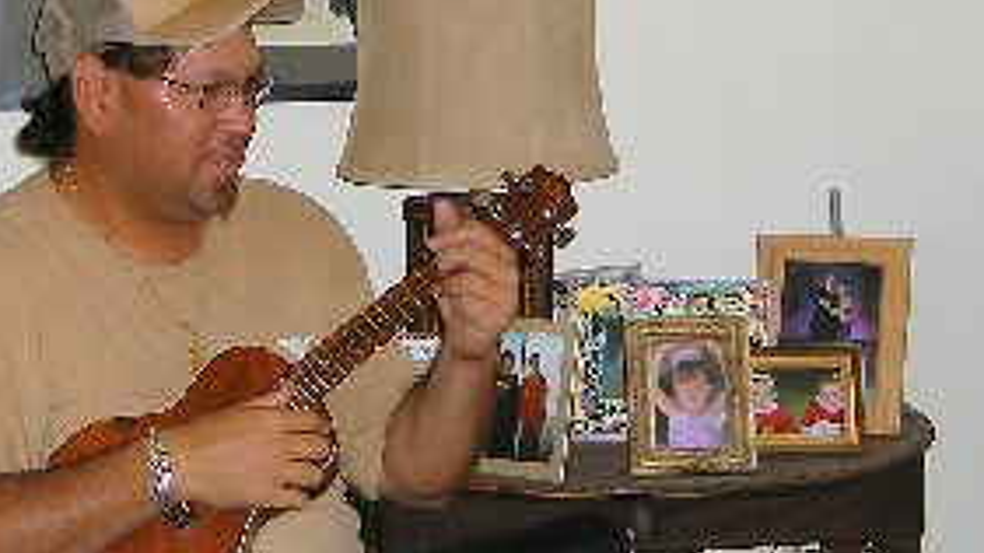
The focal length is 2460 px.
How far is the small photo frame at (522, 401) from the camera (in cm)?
281.8
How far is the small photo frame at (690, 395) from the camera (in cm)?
284.2
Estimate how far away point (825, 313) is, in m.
3.041
